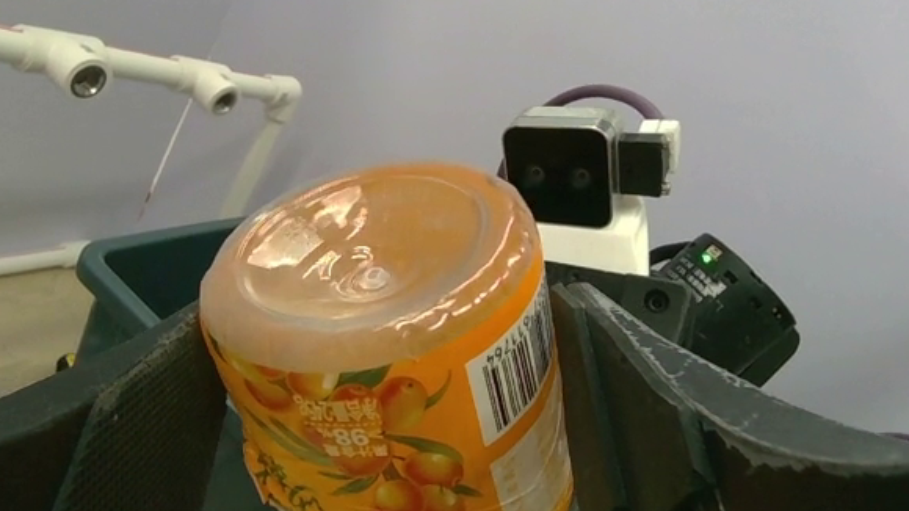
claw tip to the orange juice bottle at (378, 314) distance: 0.043 m
